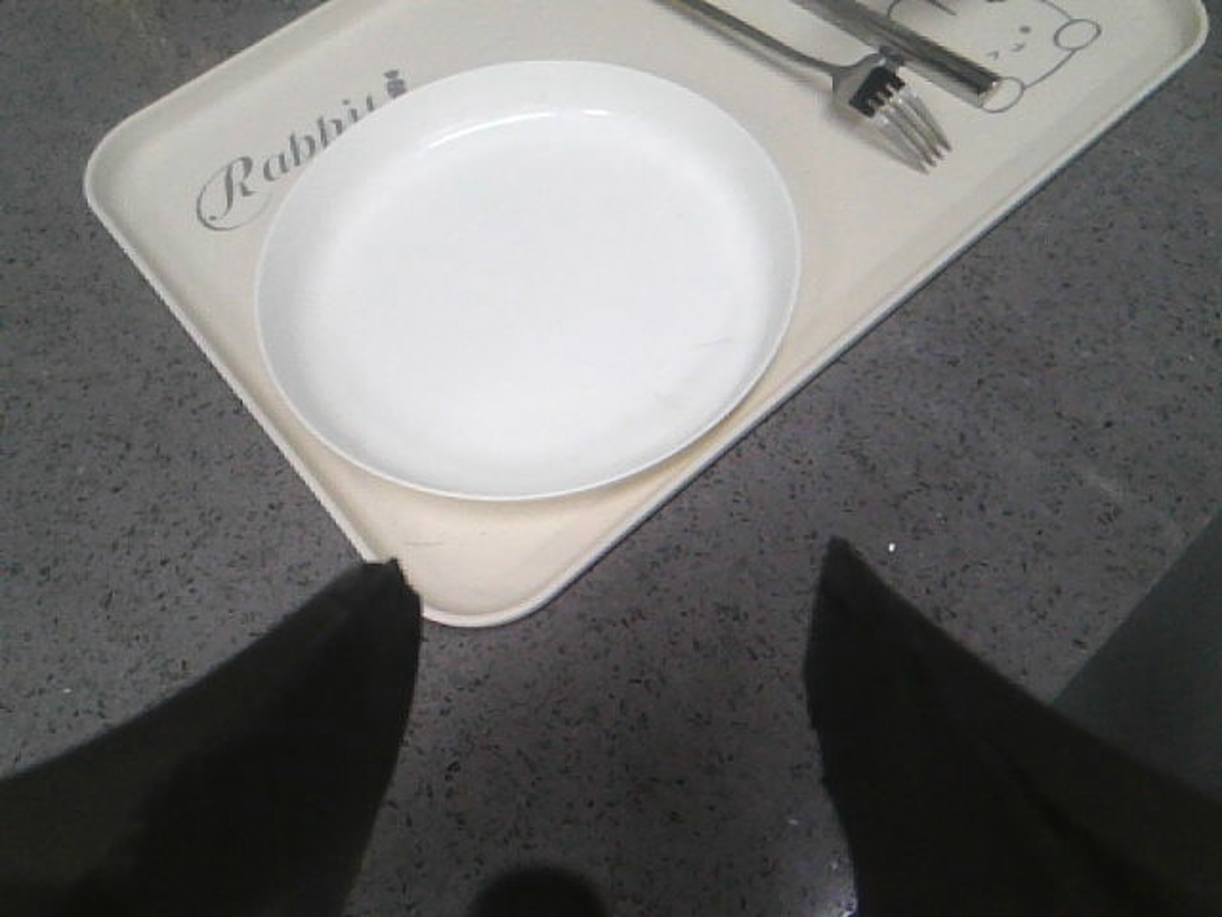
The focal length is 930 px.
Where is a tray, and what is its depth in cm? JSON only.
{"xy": [188, 180], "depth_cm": 37.5}
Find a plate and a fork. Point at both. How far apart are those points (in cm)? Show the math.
Plate: at (527, 281), depth ≈ 33.4 cm
Fork: at (867, 86), depth ≈ 35.0 cm
Difference across the image ≈ 14.6 cm
Depth difference = 35.0 - 33.4 = 1.6 cm
Straight-line distance = sqrt(difference across the image^2 + depth difference^2) = sqrt(14.6^2 + 1.6^2) = 14.7 cm
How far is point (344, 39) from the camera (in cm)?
41.0
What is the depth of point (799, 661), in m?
0.265
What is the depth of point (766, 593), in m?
0.276
